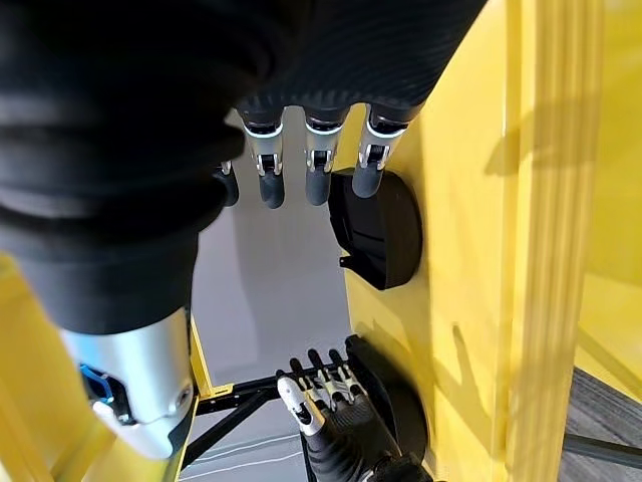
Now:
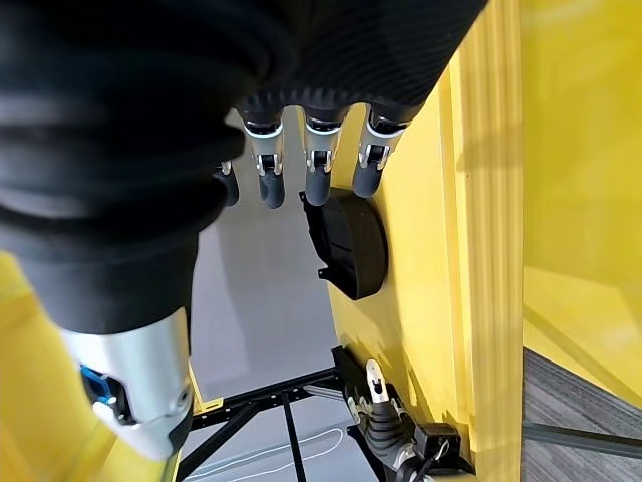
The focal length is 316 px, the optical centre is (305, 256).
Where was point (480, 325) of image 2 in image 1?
[531, 323]
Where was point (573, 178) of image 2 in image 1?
[620, 173]
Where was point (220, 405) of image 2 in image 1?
[229, 391]
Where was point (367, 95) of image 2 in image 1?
on the gripper
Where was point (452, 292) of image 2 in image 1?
[501, 285]
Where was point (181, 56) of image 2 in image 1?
on the gripper
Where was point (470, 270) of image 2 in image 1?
[527, 260]
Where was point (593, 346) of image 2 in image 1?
[626, 355]
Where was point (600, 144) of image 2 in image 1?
out of view
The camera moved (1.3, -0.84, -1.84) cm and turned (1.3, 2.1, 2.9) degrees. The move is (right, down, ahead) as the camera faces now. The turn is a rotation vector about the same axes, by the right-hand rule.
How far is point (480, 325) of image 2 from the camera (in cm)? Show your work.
In image 1: (531, 323)
Lens distortion: small
Corrected for the turn = (531, 323) rotated by (-1.3, -2.1, -2.9) degrees = (518, 318)
Disparity in x = 518 − 480 = 38 px
Pixels from centre = 518 − 305 = 213 px
Depth = (focal length × move right − pixels from centre × move ahead) ÷ disparity = (316 × 1.3 − 213 × (-1.84)) ÷ 38 = (410.8 − (-391.92)) ÷ 38 = 802.72 ÷ 38 = 21.1 cm
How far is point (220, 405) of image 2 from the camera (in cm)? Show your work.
In image 1: (229, 391)
Lens distortion: small
Corrected for the turn = (229, 391) rotated by (-1.3, -2.1, -2.9) degrees = (223, 405)
Disparity in x = 223 − 220 = 3 px, too small to triangulate
Depth ≈ 72.1 cm
